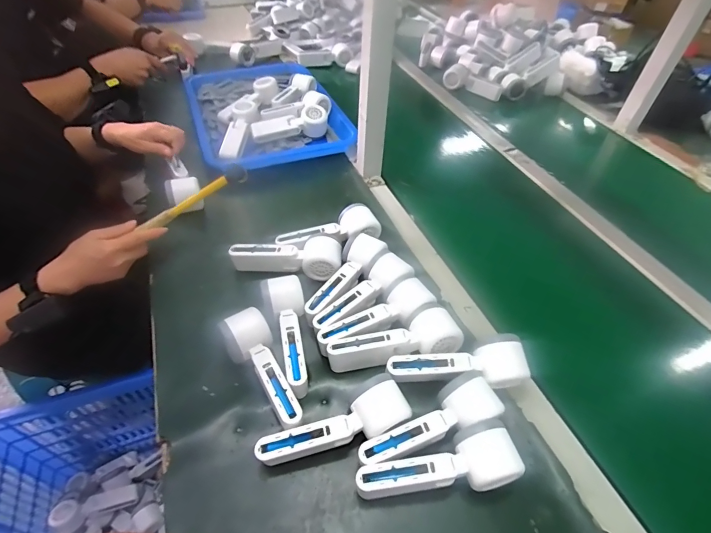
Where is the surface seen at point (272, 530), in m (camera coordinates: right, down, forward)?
(-0.082, 0.262, 0.386)

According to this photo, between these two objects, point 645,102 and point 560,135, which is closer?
point 645,102

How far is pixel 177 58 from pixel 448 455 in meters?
1.089

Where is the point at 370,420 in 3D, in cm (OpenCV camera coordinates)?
(1.7, 16.9, 42.6)

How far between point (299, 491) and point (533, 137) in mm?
1134

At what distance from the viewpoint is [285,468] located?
16.66 inches

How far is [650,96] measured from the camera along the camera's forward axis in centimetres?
88.9

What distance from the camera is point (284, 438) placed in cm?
40.7

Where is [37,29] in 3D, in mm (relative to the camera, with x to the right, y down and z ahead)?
(-758, -565, 931)

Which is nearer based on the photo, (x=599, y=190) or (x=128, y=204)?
(x=599, y=190)

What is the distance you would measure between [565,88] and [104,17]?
4.184ft

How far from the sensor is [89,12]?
3.346 ft

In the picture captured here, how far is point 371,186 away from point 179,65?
64.9 centimetres

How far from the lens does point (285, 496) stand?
409mm

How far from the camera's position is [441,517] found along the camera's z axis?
0.389 metres

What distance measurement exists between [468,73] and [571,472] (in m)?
1.007

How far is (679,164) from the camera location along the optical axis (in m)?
0.873

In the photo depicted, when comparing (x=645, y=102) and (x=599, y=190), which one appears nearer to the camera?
(x=645, y=102)

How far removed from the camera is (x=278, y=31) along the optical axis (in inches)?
46.94

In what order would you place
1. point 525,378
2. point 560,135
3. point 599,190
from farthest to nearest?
1. point 560,135
2. point 599,190
3. point 525,378

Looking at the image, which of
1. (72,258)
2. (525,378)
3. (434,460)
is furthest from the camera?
(72,258)

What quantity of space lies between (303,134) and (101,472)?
96.3 cm

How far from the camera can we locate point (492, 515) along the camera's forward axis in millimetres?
390
